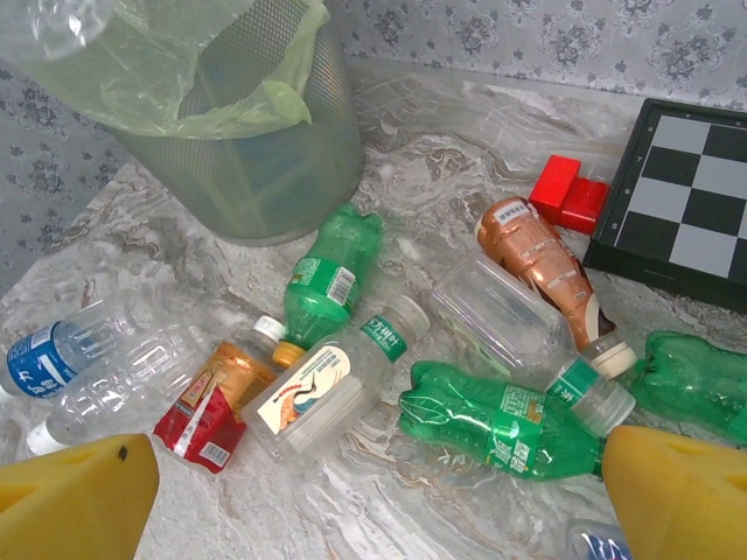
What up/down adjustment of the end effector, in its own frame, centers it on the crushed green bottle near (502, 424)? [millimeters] 143 mm down.
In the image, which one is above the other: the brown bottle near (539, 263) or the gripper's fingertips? The brown bottle near (539, 263).
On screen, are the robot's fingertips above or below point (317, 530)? Above.
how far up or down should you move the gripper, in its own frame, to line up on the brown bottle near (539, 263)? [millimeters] 69 mm down.
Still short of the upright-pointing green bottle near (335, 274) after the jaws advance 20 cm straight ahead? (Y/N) Y.
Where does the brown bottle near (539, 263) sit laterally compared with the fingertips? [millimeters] 130 mm to the right.
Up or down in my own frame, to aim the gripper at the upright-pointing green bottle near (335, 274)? Down.
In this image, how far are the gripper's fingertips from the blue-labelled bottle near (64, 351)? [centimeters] Around 42.9 cm.
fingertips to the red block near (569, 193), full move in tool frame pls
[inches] 7.2 in to the right, 1.4 in down, 13.8 in forward.
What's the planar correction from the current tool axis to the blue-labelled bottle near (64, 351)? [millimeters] 284 mm to the left, 163 mm down.
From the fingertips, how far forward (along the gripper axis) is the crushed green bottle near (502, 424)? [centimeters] Around 16.2 cm.
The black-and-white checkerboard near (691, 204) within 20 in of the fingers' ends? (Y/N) Y.
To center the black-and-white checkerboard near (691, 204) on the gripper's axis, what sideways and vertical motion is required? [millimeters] 263 mm to the right, 31 mm down.
